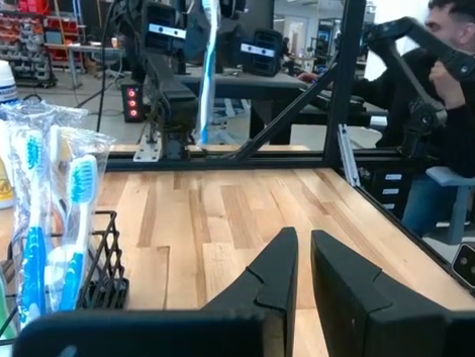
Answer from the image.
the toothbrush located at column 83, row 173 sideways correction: Left 12.8 centimeters.
